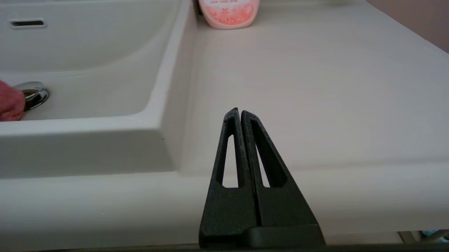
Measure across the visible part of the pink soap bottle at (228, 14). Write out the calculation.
Physical size ≈ 9.2 cm
Edges: (203, 14), (255, 14)
Size in the image = 255 - 203 = 52 px
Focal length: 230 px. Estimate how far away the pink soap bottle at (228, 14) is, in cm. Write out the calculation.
Distance = focal length · physical size / size in the image = 230 · 9.2 / 52 = 40.7 cm
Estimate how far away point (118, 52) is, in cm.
42.1
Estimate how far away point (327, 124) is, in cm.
24.1
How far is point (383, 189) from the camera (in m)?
0.185
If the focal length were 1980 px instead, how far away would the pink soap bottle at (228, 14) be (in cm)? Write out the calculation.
Distance = focal length · physical size / size in the image = 1980 · 9.2 / 52 = 350.3 cm
